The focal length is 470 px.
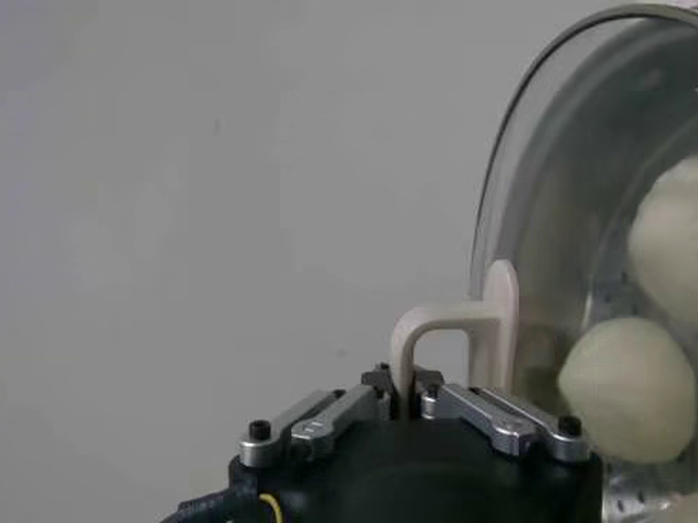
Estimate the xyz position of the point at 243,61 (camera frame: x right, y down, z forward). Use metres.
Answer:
(-0.102, -0.195, 0.463)

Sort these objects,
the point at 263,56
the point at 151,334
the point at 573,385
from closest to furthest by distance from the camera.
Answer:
the point at 573,385, the point at 263,56, the point at 151,334

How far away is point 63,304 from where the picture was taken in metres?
0.497

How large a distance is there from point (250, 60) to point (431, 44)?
17.8cm

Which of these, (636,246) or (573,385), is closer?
(636,246)

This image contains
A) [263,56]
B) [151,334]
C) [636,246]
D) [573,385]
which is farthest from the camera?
[151,334]

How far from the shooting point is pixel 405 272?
487 millimetres

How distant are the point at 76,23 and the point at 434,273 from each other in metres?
0.426

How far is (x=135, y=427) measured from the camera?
1.678 feet

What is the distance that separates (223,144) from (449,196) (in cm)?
23.4

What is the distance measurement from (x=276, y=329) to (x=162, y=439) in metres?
0.175

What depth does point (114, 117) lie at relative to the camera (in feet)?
1.548

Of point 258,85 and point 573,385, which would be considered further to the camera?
point 258,85

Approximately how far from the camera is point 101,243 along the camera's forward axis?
488 millimetres

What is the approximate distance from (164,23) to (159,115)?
0.285 feet

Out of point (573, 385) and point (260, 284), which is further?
point (260, 284)

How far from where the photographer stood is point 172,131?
47.3 centimetres

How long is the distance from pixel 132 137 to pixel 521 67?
1.291ft

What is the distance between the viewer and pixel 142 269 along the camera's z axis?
0.491 meters

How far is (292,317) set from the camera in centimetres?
49.4

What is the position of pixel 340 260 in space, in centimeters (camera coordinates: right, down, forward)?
(-0.8, -0.1, 48.6)

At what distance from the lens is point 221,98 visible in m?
0.468

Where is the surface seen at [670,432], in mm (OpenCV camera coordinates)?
(152, 81, 210)
